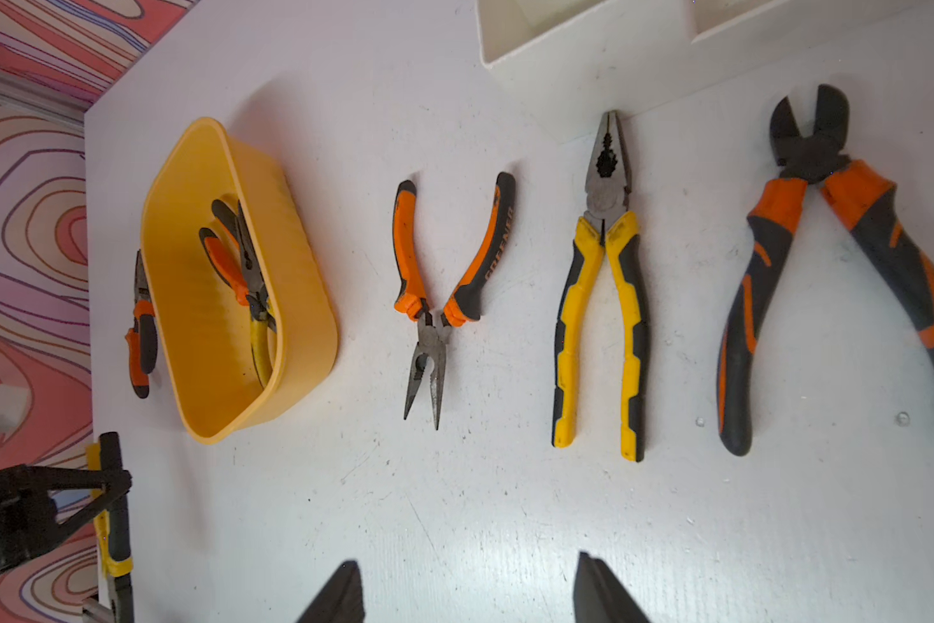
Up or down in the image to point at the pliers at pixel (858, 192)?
up

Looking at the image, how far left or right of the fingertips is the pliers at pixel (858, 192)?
16.1 centimeters right

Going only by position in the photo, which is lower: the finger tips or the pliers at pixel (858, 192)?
the finger tips

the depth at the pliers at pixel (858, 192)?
approximately 18.4 centimeters

